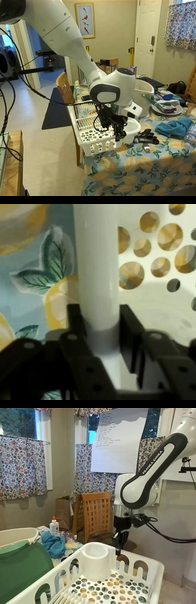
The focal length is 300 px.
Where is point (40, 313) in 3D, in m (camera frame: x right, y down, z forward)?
(-0.051, 0.010, 0.261)

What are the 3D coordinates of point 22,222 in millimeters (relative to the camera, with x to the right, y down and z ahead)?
(-61, -65, 232)

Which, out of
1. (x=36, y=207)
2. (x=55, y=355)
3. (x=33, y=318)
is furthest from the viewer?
(x=33, y=318)

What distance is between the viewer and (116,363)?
16.4 cm

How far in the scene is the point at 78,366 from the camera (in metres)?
0.101

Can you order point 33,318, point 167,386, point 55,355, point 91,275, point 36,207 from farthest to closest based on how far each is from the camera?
point 33,318 → point 36,207 → point 91,275 → point 55,355 → point 167,386

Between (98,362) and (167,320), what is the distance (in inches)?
7.28

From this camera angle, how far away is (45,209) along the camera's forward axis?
234mm

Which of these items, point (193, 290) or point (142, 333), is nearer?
point (142, 333)

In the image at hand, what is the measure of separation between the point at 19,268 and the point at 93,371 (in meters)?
0.166

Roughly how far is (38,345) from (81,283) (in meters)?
0.045

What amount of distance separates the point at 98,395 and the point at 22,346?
4.1 centimetres

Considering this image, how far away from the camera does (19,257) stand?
0.790 feet

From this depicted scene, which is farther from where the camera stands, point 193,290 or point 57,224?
point 193,290

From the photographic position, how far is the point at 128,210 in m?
0.229

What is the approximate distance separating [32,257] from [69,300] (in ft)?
0.166

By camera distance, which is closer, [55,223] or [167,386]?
[167,386]

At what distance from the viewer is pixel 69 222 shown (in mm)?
243

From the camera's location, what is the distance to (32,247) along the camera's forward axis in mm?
241

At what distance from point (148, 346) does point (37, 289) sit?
0.148m

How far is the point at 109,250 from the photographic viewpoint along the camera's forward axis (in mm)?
144

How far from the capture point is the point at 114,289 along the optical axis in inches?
5.95

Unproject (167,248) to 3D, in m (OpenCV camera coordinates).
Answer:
(0.055, -0.044, 0.252)
